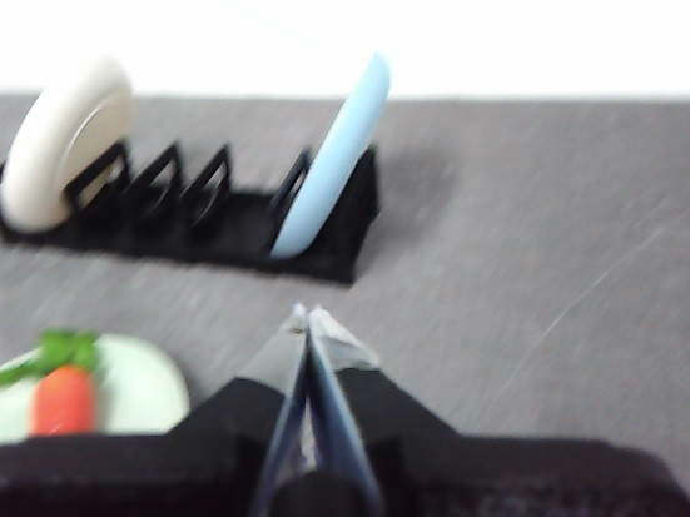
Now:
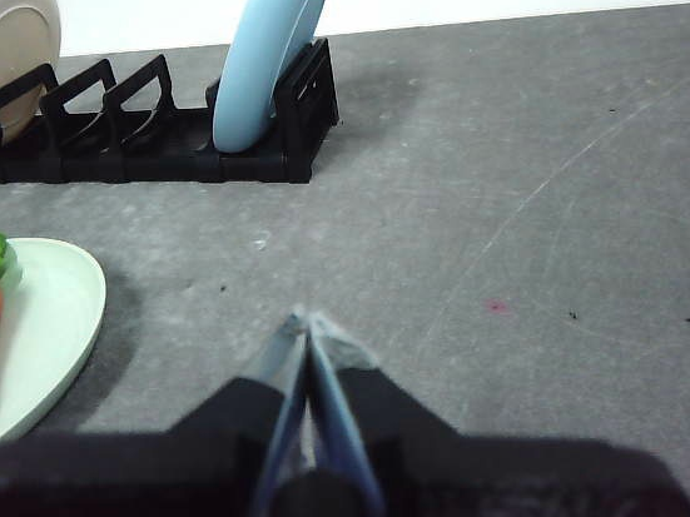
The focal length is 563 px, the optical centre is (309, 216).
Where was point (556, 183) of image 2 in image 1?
[574, 317]
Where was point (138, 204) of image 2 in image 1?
[203, 295]
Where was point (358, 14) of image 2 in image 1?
[400, 82]
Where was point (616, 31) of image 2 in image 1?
[644, 132]
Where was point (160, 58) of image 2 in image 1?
[224, 150]
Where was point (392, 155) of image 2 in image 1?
[429, 263]
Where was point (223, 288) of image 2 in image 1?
hidden
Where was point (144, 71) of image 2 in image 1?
[210, 167]
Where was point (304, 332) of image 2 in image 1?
on the gripper
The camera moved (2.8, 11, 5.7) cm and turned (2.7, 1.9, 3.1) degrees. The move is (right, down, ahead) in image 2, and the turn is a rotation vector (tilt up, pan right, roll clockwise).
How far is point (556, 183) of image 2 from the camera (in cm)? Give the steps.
In image 1: (574, 317)
Lens distortion: small
With the camera's turn undone = (574, 317) rotated by (-2.7, -1.9, -3.1) degrees = (560, 329)
Shift in y = 329 − 183 = 146 px
Pixels from centre = 329 − 216 = 113 px
Depth = (focal length × move down − pixels from centre × move ahead) ÷ shift = (563 × 11 − 113 × 5.7) ÷ 146 = (6193 − 644.1) ÷ 146 = 5548.9 ÷ 146 = 38.0 cm
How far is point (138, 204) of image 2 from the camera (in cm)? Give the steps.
In image 1: (203, 295)
Lens distortion: small
With the camera's turn undone = (203, 295) rotated by (-2.7, -1.9, -3.1) degrees = (188, 329)
Shift in y = 329 − 204 = 125 px
Pixels from centre = 329 − 216 = 113 px
Depth = (focal length × move down − pixels from centre × move ahead) ÷ shift = (563 × 11 − 113 × 5.7) ÷ 125 = (6193 − 644.1) ÷ 125 = 5548.9 ÷ 125 = 44.4 cm
